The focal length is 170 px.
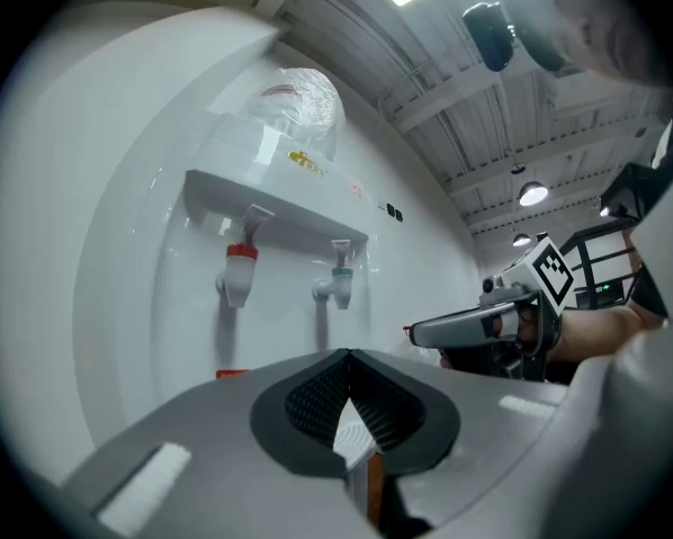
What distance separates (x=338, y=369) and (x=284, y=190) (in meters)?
0.179

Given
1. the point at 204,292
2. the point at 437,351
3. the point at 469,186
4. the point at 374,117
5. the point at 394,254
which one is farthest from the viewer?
the point at 469,186

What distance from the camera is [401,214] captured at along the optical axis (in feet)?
4.361

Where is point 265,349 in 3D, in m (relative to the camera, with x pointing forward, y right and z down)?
(0.165, -0.077, 0.085)

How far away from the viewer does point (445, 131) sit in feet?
5.604

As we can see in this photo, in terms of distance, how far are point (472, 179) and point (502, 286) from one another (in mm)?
3606

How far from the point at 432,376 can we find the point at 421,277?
146.8 centimetres

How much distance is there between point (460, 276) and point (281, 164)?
10.040ft

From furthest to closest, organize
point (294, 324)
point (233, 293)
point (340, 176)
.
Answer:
point (340, 176), point (294, 324), point (233, 293)

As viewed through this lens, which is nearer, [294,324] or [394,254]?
[294,324]

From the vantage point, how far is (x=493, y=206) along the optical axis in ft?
10.564

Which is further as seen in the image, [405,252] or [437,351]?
[405,252]

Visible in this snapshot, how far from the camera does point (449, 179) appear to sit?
8.727 ft

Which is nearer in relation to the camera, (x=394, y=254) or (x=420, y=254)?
(x=394, y=254)

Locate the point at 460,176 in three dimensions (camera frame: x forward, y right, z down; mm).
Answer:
(2501, 2352, -1802)

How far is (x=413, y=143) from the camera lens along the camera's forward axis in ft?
6.314

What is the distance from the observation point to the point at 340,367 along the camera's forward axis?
0.092 meters

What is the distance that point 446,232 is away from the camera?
2209mm

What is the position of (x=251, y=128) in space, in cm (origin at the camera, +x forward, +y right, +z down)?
(15.5, -10.3, -16.5)

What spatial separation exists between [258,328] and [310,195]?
0.164m

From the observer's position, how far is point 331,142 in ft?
1.111

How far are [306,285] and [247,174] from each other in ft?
0.469

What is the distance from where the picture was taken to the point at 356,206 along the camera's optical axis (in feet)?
0.840
